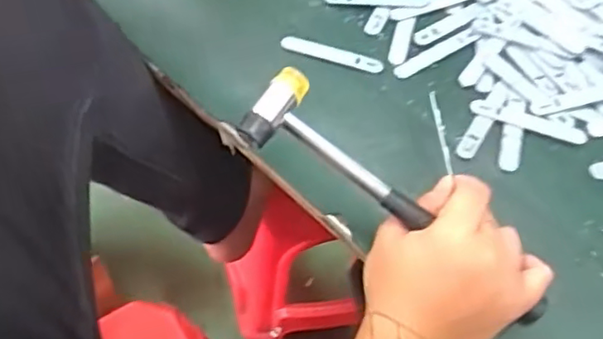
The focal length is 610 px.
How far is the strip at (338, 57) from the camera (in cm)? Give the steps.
Endpoints: (280, 40), (383, 69)
Actual size: about 9.9 cm
Size in the image = sqrt((383 - 280)^2 + (69 - 40)^2) = 107 px
Distance = focal length * actual size / size in the image = 610 * 9.9 / 107 = 56.4 cm
